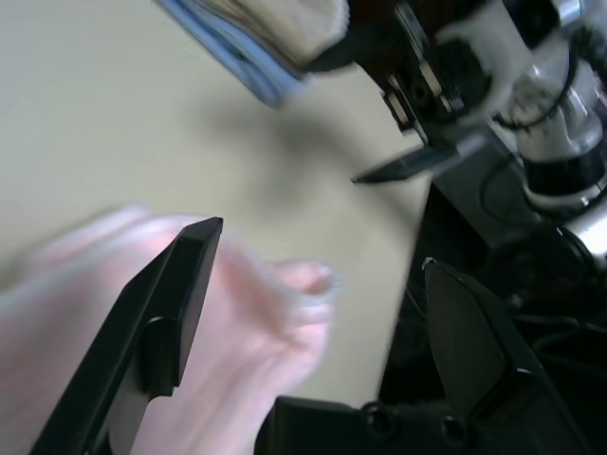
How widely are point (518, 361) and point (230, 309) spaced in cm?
21.8

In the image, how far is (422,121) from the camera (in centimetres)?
25.6

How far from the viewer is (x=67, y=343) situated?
0.662 ft

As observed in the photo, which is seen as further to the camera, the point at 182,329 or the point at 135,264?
the point at 135,264

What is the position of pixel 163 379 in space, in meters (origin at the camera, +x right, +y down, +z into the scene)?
(-0.030, 0.032, 0.081)

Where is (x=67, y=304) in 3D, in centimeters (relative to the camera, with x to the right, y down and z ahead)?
(-13.4, 4.3, 21.2)

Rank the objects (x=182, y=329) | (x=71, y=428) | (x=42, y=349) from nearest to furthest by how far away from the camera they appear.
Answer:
(x=71, y=428), (x=182, y=329), (x=42, y=349)

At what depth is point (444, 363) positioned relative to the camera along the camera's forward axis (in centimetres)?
10.5

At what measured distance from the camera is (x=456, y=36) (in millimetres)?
225

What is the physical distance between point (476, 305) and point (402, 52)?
0.202 m

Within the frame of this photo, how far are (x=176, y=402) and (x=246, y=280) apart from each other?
9.3 centimetres

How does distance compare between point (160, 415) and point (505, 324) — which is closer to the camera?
point (505, 324)

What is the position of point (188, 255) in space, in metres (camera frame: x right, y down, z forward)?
(-0.029, 0.006, 0.093)

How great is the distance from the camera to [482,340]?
8.8 cm

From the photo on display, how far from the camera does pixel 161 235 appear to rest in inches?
10.57

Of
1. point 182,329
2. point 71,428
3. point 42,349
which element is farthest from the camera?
point 42,349

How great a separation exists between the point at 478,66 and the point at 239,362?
0.809ft

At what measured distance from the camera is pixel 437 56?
0.229 metres

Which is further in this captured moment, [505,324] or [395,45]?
[395,45]

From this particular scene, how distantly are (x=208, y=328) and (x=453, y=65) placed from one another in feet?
0.763

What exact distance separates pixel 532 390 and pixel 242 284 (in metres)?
0.223

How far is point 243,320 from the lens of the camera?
0.895ft

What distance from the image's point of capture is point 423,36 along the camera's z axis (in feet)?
0.761
